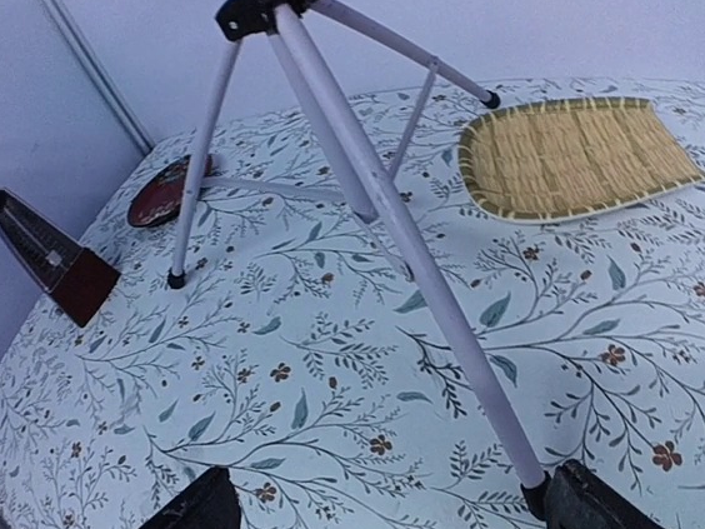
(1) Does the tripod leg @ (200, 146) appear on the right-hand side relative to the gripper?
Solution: no
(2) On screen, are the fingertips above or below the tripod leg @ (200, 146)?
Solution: In the frame, the fingertips are below the tripod leg @ (200, 146).
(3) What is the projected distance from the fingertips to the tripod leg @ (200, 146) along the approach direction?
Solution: The tripod leg @ (200, 146): 234 millimeters.
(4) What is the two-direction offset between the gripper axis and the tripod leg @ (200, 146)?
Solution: You'd move 137 millimeters left and 50 millimeters up.
